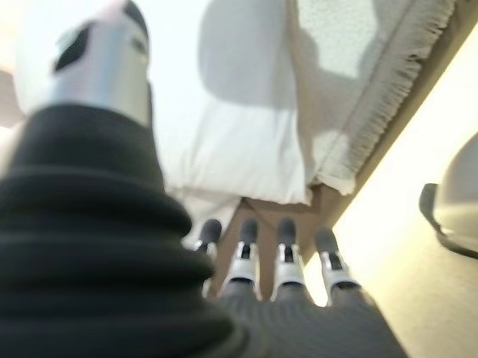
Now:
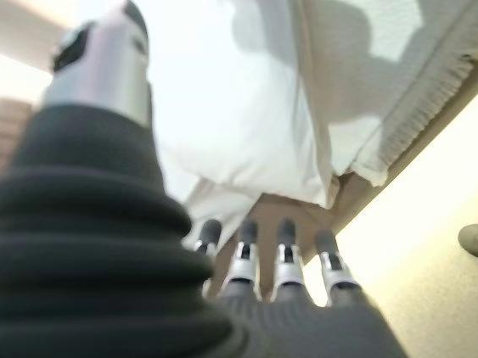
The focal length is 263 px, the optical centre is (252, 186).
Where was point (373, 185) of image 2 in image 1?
[343, 194]
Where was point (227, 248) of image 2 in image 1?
hidden
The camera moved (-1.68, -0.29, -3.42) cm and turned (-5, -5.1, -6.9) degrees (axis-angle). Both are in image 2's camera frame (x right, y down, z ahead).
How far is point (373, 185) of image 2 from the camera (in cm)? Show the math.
Match in image 1: (343, 194)
Lens distortion: small
Without the rotation = (343, 194) rotated by (5, 5.1, 6.9) degrees = (370, 184)
Disparity in x = 370 - 373 = -3 px, too small to triangulate
Estimated depth ≈ 45.0 cm
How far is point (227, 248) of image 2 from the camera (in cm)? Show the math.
Match in image 1: hidden, so can't triangulate
Estimated depth ≈ 59.1 cm
